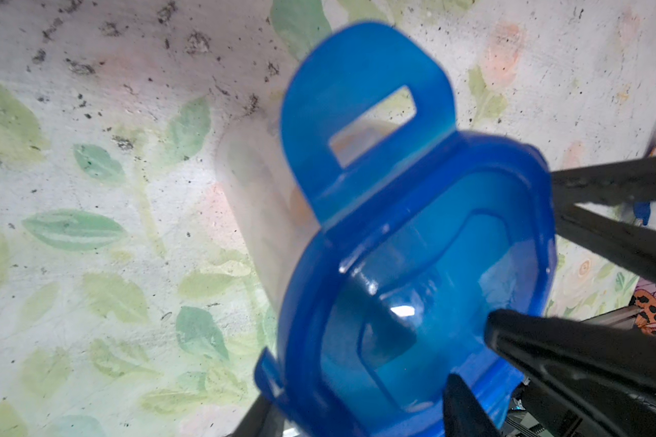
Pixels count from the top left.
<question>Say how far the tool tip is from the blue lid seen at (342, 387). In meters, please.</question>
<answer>approx. 0.01 m</answer>
